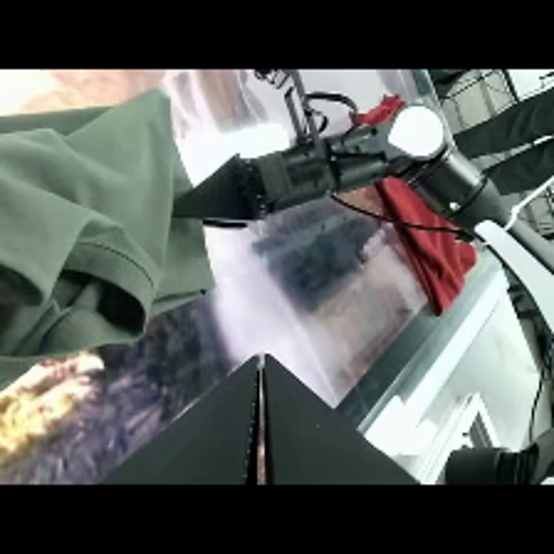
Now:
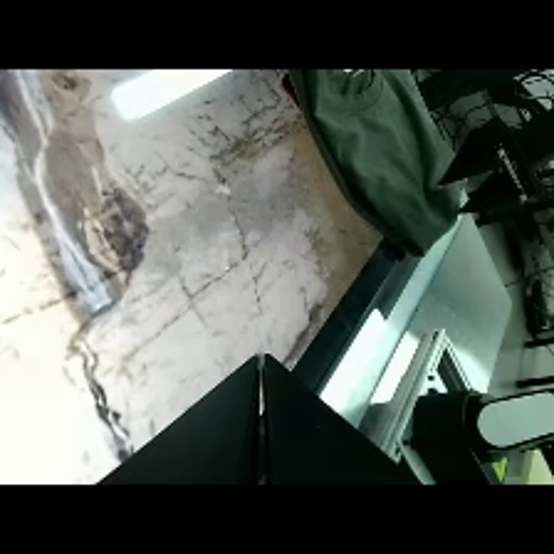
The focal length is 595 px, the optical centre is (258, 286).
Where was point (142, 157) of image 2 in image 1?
hidden
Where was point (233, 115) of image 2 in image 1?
hidden
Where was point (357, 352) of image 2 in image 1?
[398, 398]
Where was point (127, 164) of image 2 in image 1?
hidden
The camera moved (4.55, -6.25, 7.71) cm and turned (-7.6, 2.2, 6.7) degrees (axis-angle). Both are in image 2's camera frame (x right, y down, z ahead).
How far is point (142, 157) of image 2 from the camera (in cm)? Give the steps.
Match in image 1: hidden, so can't triangulate
Depth ~ 57.5 cm
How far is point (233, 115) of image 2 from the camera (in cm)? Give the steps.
Match in image 1: hidden, so can't triangulate
Depth ~ 69.0 cm
